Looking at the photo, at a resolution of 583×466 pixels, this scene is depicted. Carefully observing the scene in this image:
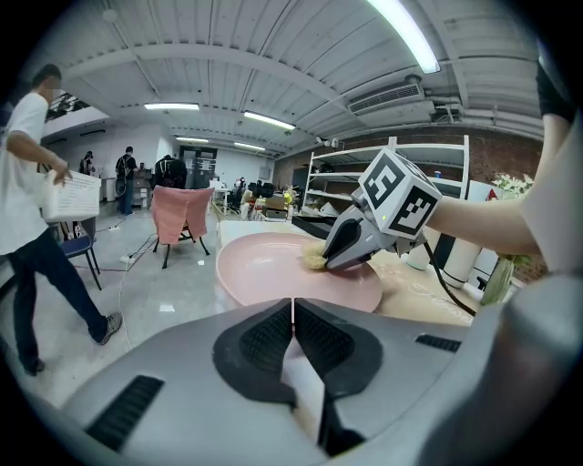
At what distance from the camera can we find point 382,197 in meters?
0.135

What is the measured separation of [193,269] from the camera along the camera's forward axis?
1299mm

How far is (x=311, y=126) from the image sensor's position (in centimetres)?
330.6

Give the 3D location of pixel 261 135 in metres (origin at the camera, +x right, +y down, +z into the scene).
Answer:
(-1.082, -3.499, 4.360)

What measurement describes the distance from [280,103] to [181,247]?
3447 millimetres

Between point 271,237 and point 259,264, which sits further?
point 271,237

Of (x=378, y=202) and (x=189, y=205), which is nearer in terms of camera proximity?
(x=378, y=202)

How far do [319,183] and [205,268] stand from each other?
3.258 metres

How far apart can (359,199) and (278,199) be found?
3.668 ft

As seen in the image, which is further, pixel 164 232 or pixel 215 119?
pixel 215 119

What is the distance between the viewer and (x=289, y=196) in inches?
50.14

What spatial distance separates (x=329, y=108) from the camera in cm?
230.1

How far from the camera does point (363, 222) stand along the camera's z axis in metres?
0.195

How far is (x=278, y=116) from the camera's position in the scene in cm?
302.0

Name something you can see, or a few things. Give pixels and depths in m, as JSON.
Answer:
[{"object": "round pink plate", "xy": [264, 273], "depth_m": 0.215}, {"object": "yellow sponge", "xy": [314, 260], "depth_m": 0.242}]

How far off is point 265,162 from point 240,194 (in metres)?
1.794

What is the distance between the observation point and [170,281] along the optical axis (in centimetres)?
103.0

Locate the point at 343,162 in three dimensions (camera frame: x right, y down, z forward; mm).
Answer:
(1196, -1575, 2852)
